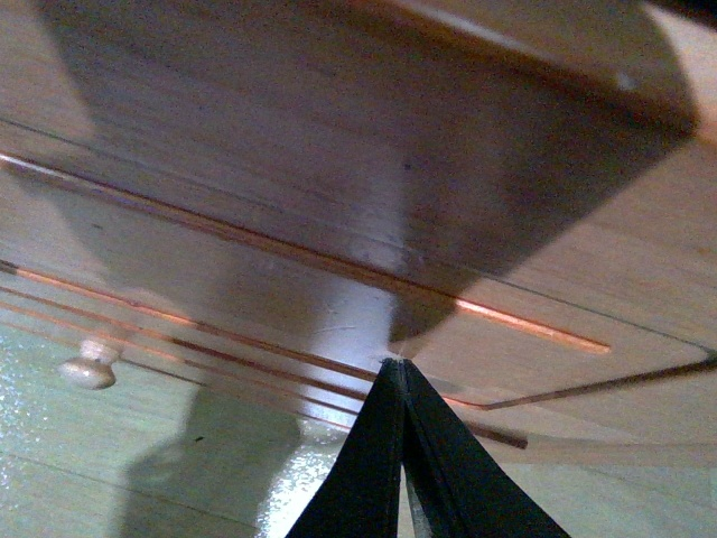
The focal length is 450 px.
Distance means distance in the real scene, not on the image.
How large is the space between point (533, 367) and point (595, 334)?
0.020m

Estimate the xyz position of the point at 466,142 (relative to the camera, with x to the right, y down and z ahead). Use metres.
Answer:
(0.011, -0.013, 0.045)

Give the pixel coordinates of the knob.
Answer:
[90,365]

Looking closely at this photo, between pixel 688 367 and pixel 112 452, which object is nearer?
pixel 688 367

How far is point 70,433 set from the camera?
402mm

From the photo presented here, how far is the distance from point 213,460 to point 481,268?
424mm

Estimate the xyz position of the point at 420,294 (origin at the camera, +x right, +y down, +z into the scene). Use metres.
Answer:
(0.010, 0.003, 0.075)

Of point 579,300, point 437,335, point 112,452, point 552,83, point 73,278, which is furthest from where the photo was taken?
point 112,452

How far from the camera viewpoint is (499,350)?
0.087 metres

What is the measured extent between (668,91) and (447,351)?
0.216 ft

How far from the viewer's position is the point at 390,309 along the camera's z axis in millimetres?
83

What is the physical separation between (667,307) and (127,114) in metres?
0.075

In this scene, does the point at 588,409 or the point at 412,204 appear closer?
the point at 412,204

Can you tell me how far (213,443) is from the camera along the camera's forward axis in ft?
1.380

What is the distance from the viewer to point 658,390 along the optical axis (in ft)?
0.273

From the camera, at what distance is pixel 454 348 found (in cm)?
9.1

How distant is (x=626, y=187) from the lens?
45 mm

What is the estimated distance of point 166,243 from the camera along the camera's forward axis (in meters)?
0.077
